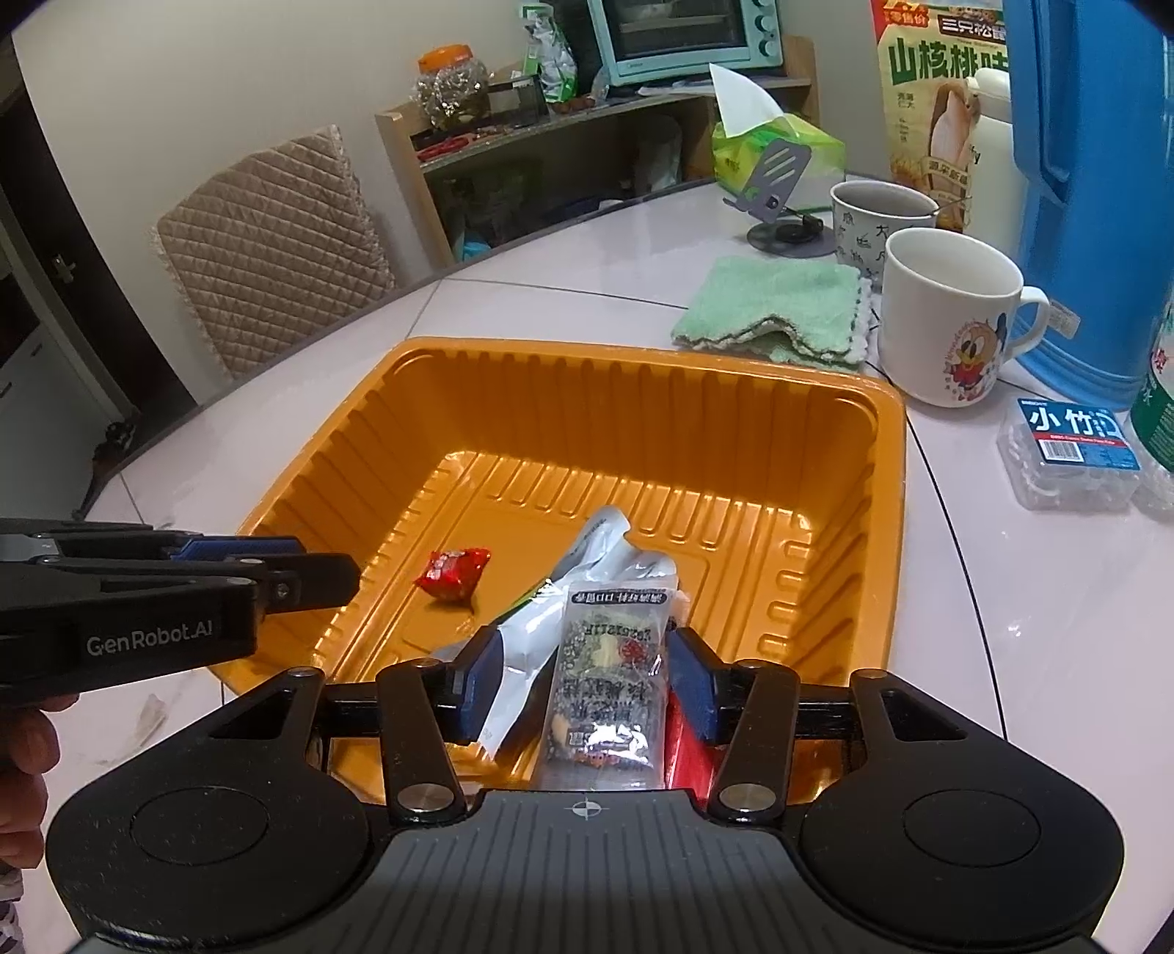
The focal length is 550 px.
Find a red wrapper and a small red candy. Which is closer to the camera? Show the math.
Red wrapper: pixel (687, 756), depth ≈ 15.8 cm
Small red candy: pixel (452, 573), depth ≈ 24.4 cm
Depths: 15.8 < 24.4
Answer: red wrapper
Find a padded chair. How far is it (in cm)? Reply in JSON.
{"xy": [272, 250], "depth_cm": 86.0}
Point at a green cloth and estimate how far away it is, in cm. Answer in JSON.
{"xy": [778, 312], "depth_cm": 31.2}
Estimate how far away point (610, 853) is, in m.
0.05
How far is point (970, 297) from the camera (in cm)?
20.4
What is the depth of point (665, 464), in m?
0.27
